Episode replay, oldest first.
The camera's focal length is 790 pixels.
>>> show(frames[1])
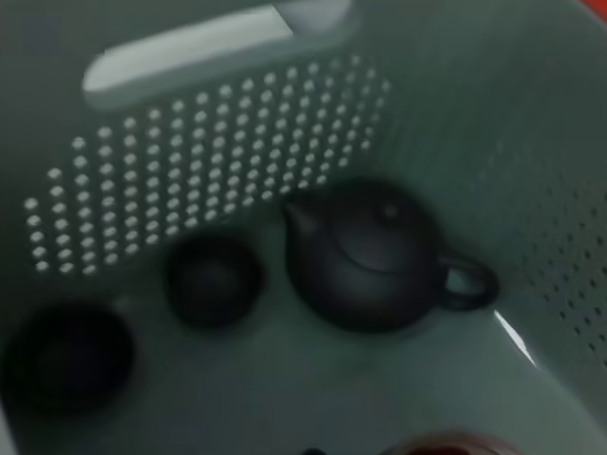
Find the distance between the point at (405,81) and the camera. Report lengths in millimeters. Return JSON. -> {"value_mm": 375}
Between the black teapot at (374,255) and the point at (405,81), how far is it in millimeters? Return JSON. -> {"value_mm": 85}
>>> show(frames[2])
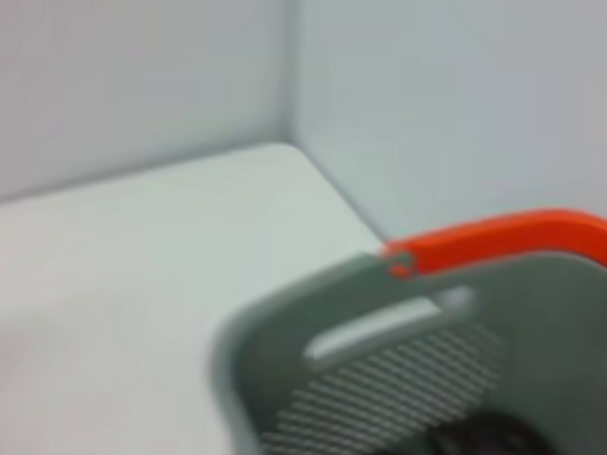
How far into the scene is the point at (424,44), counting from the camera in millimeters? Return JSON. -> {"value_mm": 609}
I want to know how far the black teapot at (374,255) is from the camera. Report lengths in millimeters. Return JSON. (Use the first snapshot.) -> {"value_mm": 366}
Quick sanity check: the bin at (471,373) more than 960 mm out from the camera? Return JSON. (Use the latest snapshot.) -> {"value": false}
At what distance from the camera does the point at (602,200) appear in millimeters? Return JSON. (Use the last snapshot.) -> {"value_mm": 501}
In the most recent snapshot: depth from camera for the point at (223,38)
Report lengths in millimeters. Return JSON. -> {"value_mm": 721}
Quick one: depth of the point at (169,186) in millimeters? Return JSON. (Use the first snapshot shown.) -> {"value_mm": 347}
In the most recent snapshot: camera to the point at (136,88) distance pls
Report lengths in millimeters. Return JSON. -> {"value_mm": 710}
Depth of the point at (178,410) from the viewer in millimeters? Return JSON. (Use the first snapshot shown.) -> {"value_mm": 358}
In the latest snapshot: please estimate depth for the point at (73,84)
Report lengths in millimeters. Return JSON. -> {"value_mm": 677}
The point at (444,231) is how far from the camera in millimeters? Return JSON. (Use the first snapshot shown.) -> {"value_mm": 422}
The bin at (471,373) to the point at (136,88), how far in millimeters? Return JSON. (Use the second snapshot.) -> {"value_mm": 389}
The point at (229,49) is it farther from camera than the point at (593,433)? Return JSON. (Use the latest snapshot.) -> {"value": true}
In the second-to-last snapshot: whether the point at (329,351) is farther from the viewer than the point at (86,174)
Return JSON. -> {"value": true}
